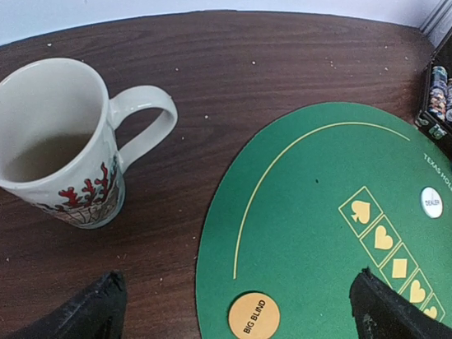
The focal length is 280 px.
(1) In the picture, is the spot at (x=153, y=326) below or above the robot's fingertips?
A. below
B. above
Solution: A
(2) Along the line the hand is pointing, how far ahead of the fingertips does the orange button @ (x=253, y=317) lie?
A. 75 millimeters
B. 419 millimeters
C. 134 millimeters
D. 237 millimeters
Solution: A
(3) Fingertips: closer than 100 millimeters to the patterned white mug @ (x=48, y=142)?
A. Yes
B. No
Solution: B
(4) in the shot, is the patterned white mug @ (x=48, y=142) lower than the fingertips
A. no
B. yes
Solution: A
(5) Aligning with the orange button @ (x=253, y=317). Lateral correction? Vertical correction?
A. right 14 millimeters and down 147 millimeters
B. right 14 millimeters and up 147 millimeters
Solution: A
